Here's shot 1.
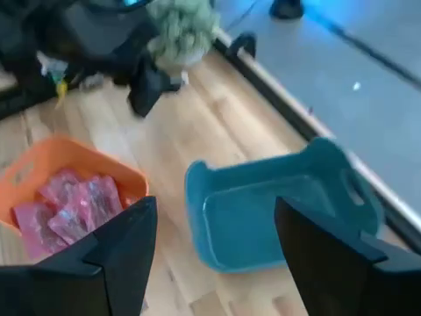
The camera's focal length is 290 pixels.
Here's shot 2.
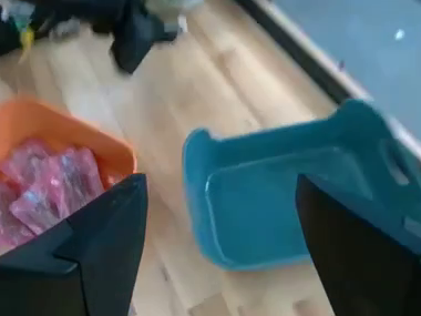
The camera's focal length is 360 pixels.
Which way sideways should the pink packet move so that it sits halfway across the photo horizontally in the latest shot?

Right.

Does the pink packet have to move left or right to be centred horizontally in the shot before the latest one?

Right.

